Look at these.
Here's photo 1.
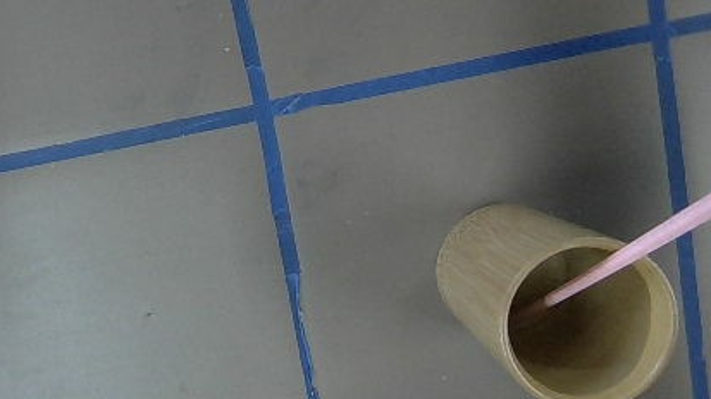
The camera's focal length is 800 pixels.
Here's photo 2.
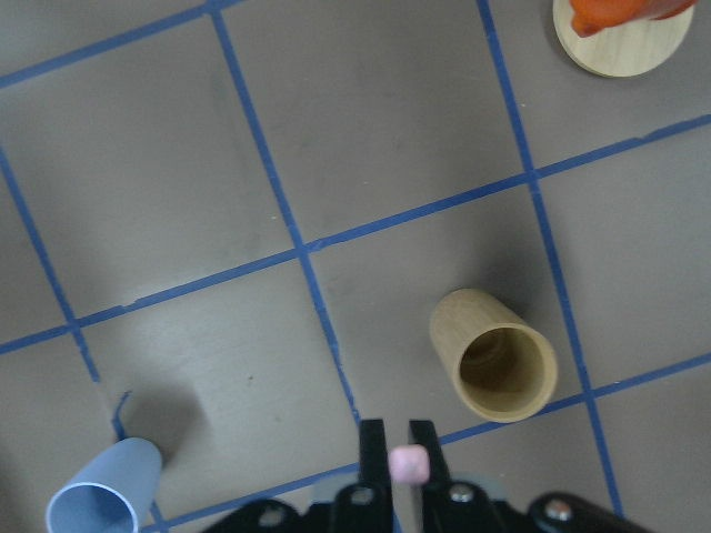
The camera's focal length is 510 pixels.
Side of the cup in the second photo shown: right.
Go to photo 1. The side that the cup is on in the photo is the right.
